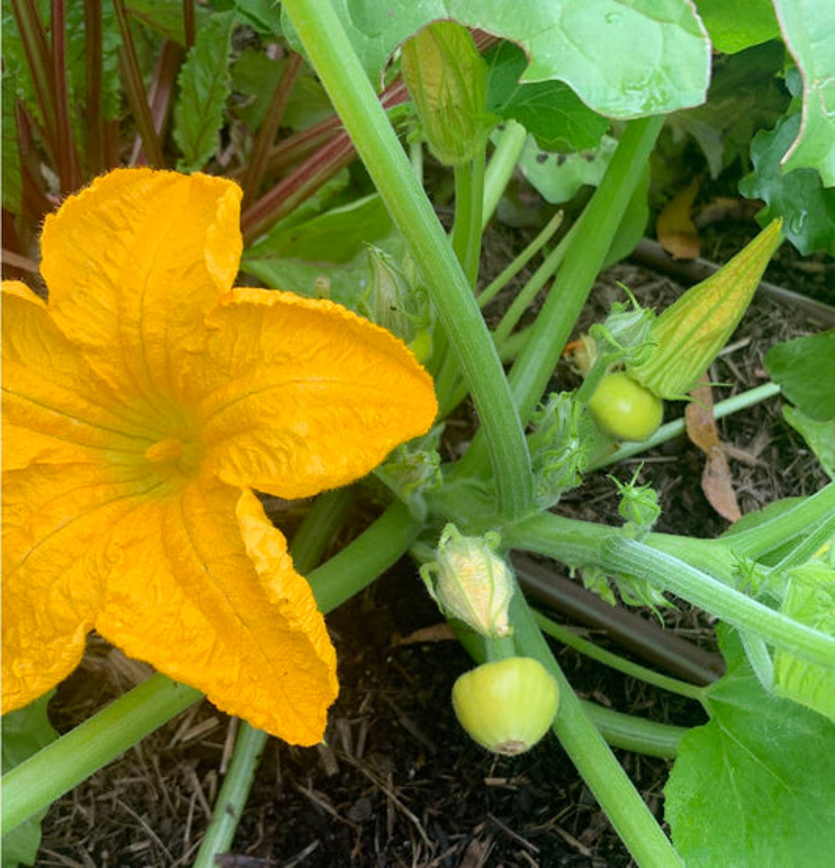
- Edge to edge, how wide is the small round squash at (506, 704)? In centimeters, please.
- about 3.8 cm
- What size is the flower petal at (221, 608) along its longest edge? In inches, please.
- about 3.8 in
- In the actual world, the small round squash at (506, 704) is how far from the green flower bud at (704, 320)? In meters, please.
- about 0.164 m
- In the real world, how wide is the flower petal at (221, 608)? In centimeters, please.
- about 5.7 cm
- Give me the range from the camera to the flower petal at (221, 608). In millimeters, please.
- about 584 mm
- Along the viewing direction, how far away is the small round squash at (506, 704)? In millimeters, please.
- about 624 mm
